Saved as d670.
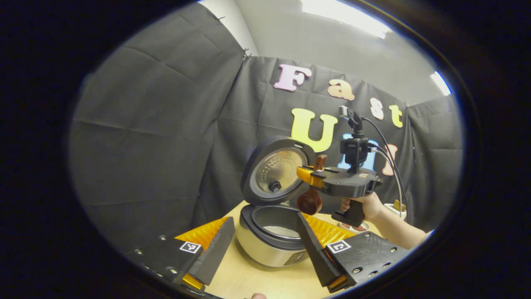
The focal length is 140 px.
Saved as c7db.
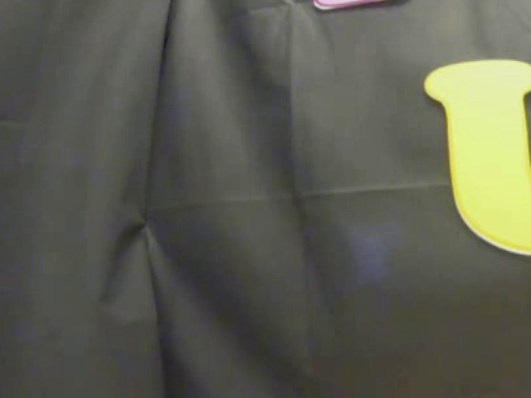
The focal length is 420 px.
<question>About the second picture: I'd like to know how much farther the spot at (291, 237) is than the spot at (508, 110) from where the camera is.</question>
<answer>133 mm</answer>
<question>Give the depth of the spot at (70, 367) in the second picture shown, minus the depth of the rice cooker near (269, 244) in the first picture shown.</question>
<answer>335 mm</answer>
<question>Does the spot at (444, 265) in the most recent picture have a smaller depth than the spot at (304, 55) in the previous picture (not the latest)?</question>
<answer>yes</answer>
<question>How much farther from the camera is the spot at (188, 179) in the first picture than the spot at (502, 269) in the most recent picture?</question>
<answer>138 mm</answer>
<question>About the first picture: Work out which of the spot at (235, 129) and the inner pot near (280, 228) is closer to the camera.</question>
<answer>the inner pot near (280, 228)</answer>
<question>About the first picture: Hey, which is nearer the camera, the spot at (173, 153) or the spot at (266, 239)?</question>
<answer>the spot at (266, 239)</answer>
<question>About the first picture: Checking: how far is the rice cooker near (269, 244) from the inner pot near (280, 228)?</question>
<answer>200 mm</answer>
